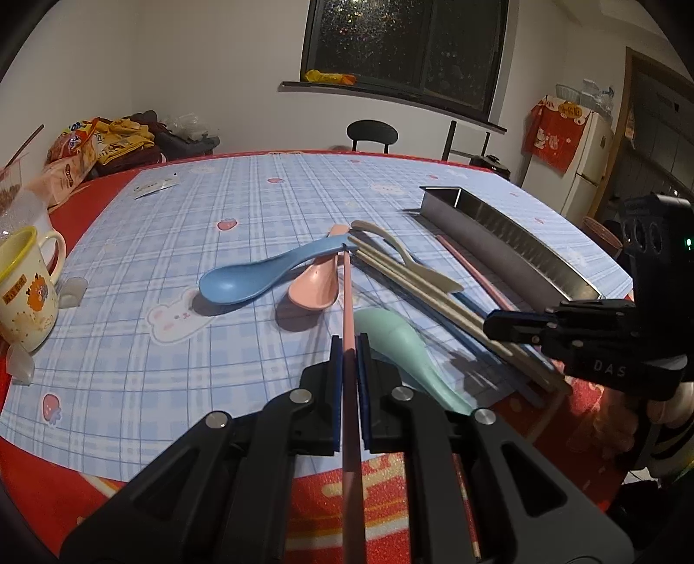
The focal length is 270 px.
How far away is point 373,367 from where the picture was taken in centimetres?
9.5

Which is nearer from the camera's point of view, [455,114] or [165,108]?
[165,108]

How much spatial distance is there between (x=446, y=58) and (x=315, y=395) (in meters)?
1.944

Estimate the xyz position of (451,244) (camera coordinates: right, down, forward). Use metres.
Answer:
(0.133, -0.044, 0.320)

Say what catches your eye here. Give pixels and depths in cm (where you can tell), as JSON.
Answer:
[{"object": "green spoon", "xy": [399, 343], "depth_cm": 16.8}, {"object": "blue spoon", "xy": [256, 278], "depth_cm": 20.5}, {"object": "checked blue tablecloth", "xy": [174, 243], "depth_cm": 24.8}, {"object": "yellow-rimmed mug", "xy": [26, 286]}, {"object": "pink chopstick", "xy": [347, 295]}, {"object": "pink spoon", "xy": [315, 284], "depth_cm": 20.4}]

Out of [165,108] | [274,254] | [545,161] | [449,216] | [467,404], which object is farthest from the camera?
[545,161]

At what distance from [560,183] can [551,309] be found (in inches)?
76.72

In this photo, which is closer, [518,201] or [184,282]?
[184,282]

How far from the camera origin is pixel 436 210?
13.45 inches

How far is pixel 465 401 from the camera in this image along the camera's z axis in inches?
6.03

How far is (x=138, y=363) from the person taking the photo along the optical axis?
138 millimetres

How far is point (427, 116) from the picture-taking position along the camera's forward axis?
1.325m

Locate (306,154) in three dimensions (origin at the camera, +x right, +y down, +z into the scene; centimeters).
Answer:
(-9.4, -28.7, 56.7)

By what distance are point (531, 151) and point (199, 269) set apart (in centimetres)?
227.2

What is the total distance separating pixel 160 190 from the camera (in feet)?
1.169

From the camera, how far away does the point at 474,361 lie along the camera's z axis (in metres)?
0.181

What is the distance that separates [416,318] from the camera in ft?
0.692

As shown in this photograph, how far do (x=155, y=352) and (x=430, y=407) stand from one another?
0.586 feet
